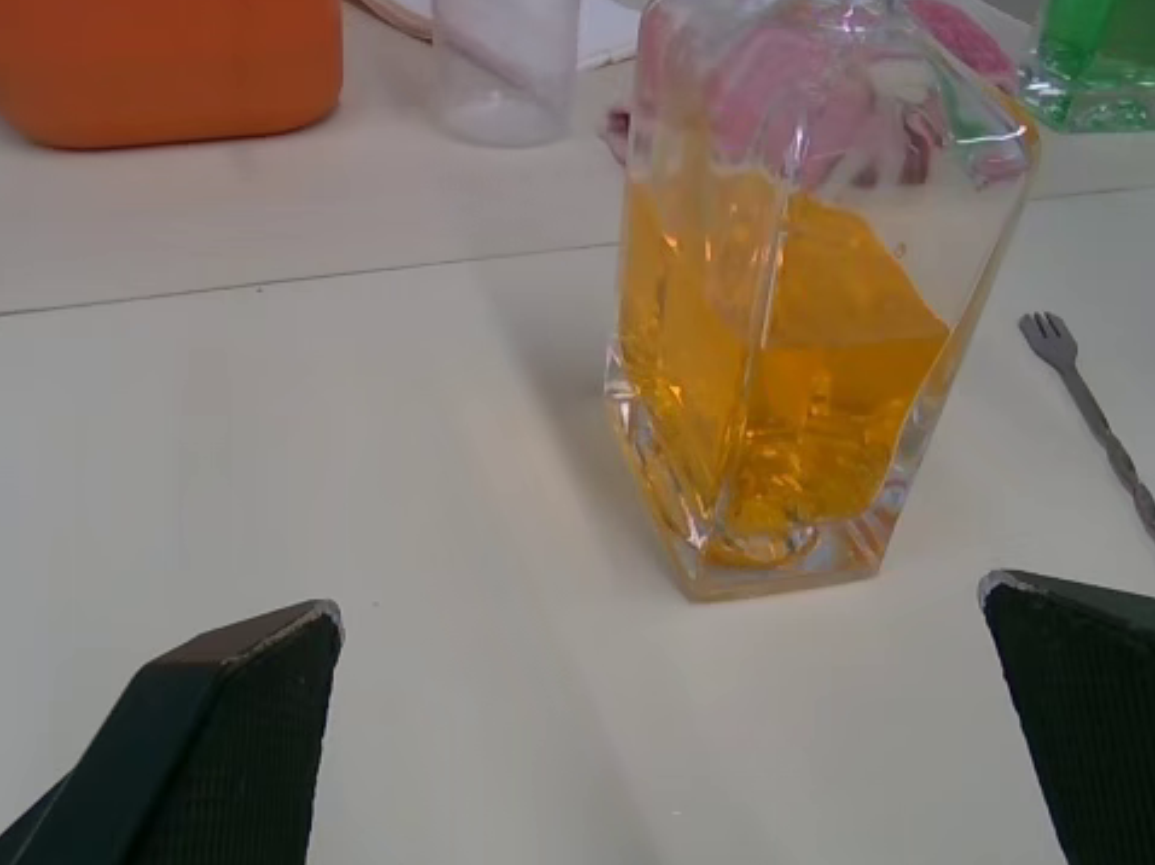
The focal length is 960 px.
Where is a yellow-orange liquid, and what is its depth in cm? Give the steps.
Pixel: (793, 436)
Opposite edges: (708, 179), (859, 511)
Size in pixels = √((859 − 708)² + (511 − 179)²) = 365 px
Real size ≈ 8.5 cm
Distance from the camera = focal length × real size / size in pixels = 960 × 8.5 / 365 = 22.4 cm
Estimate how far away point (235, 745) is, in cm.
7.2
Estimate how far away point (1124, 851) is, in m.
0.077
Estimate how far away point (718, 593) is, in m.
0.239
